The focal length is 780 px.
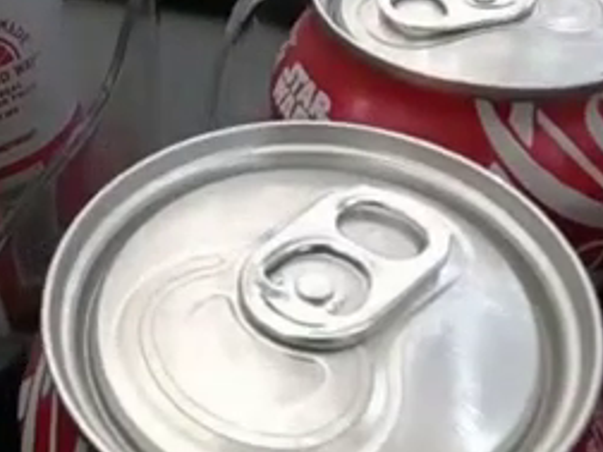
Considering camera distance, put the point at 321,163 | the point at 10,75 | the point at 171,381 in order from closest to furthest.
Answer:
1. the point at 171,381
2. the point at 321,163
3. the point at 10,75

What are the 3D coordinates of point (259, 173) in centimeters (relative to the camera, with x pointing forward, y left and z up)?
(8.7, 0.5, 0.6)

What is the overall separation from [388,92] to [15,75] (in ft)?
0.349

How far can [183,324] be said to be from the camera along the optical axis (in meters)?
0.072

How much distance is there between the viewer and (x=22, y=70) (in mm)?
180

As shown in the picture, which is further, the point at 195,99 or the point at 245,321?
the point at 195,99

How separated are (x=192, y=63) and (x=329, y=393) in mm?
301

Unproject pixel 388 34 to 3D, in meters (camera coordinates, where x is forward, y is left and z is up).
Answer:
(0.117, -0.013, 0.028)

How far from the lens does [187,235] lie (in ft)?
0.261

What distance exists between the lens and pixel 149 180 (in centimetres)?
8.2

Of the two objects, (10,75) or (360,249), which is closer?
(360,249)

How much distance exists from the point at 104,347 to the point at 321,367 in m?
0.020

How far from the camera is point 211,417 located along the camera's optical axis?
6.6 centimetres

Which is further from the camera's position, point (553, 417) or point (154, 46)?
point (154, 46)

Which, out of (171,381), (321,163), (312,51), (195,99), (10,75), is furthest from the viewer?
(195,99)

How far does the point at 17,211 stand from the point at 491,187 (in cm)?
13.7

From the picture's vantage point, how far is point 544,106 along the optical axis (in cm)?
10.8

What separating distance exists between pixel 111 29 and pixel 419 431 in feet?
1.119

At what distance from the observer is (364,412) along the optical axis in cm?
6.8

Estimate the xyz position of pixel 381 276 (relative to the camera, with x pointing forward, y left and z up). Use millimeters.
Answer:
(74, -7, -5)

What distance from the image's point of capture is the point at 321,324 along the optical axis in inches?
2.78

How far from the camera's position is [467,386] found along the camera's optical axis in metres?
0.071

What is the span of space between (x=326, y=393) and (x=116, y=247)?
26mm
